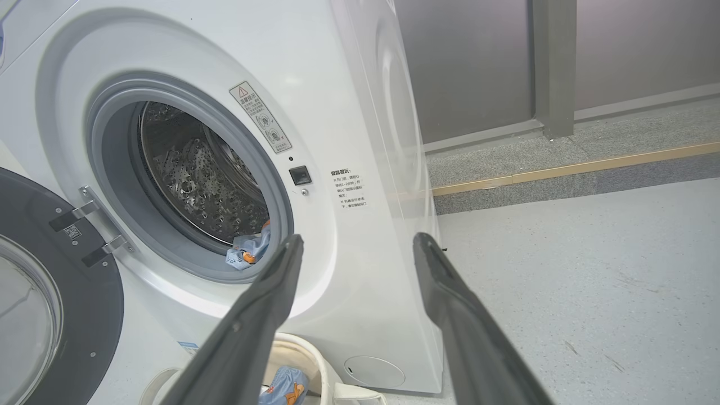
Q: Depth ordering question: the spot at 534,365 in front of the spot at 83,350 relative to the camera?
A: no
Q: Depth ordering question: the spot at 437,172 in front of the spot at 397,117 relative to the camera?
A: no
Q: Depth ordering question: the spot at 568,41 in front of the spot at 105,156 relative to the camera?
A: no
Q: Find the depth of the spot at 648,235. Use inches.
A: 25.7 in
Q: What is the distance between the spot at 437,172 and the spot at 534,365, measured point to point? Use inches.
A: 27.8 in
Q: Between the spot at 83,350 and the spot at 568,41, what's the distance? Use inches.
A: 56.2 in
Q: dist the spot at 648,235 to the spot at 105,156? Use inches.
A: 45.0 in
